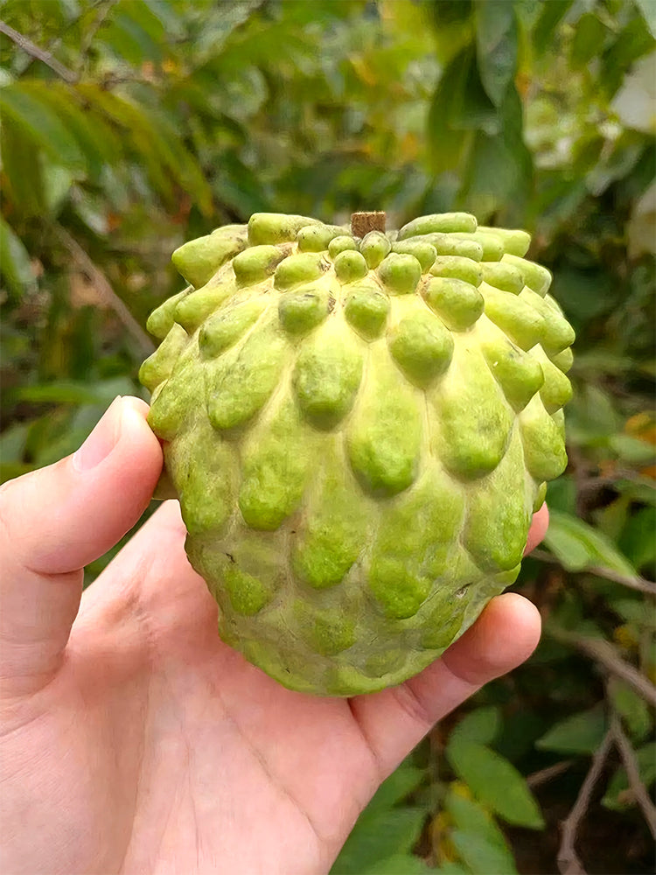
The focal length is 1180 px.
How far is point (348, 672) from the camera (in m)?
0.271
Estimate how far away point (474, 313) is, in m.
0.251
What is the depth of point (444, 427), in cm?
24.5
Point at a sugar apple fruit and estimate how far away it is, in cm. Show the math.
Pixel: (357, 433)
Opposite edges: (329, 692), (381, 216)
Apparent size = √((381 − 329)² + (692 − 216)²) = 479 px
True size ≈ 10.2 cm
Depth = focal length × true size / apparent size = 1180 × 10.2 / 479 = 25.1 cm
